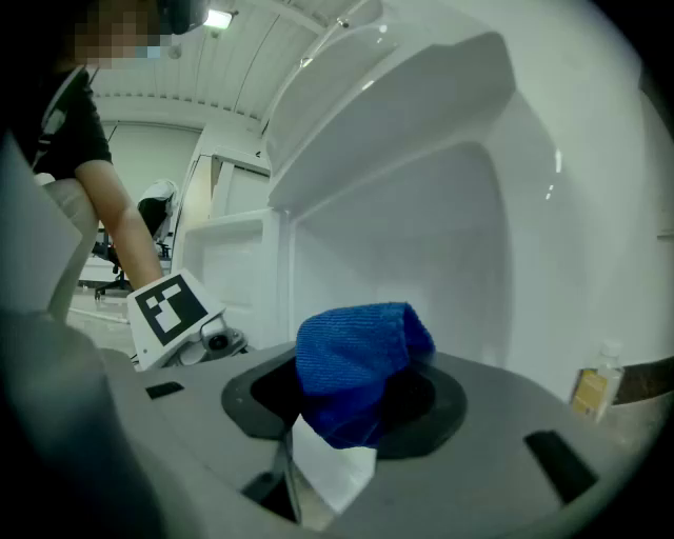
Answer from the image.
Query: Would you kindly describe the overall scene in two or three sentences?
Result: A gripper holds a piece of blue fabric in front of a glossy white surface with a large recessed area. On the left, a person in a dark top reaches down near a device bearing a black-and-white square marker. A clear bottle with a yellowish label stands on the right, and a bright ceiling light is visible overhead.
Query: Who is nearer to the camera, the cloth seen at (358, 357) or point (270, 290)?
Result: cloth seen at (358, 357)
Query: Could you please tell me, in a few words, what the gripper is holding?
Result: A blue cloth
Query: What is the distance between the camera and point (332, 334)? In centimetres, please. Number only.
Result: 7.5
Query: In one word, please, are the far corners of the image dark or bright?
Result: Dark
Query: When you look at this photo, can you tell me which of the two, point (347, 353) or point (230, 167), is positioned farther away from the camera that took it?
Result: point (230, 167)
Query: If I'm looking through this camera, how far away is point (302, 361)? In centimetres, please. Number only.
Result: 7.7
